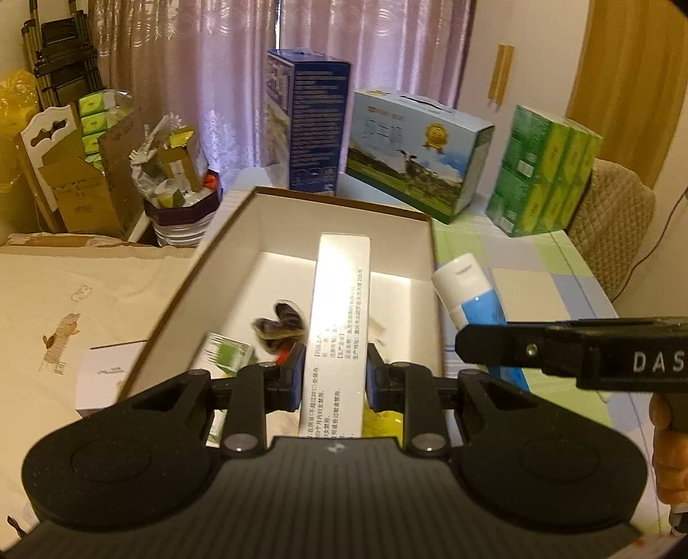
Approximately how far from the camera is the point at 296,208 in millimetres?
437

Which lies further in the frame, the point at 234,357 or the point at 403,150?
the point at 403,150

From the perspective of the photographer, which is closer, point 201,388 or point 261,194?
point 201,388

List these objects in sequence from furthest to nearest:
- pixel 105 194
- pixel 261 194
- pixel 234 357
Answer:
pixel 105 194 → pixel 261 194 → pixel 234 357

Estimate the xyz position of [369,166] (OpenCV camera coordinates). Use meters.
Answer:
(0.071, -0.229, 0.667)

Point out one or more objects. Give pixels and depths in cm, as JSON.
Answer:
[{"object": "open brown box", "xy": [300, 240], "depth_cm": 47.3}, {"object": "green-and-white pack", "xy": [226, 354], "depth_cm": 32.6}, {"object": "long white carton", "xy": [339, 318], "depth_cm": 13.8}]

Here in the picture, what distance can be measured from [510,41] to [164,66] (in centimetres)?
149.0

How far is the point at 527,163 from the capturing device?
508mm

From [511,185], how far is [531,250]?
0.465 ft

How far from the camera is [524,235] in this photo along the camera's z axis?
0.62 meters

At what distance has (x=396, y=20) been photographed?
3.469 ft

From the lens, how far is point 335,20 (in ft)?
3.52

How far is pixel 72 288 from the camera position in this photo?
73.4cm

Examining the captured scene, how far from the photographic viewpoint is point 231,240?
37.7 centimetres

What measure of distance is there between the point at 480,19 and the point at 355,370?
4.809 ft

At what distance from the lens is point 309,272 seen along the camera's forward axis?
1.565ft

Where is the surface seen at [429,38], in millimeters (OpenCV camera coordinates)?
(409, -1020, 1085)

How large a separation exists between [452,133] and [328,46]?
3.340 ft
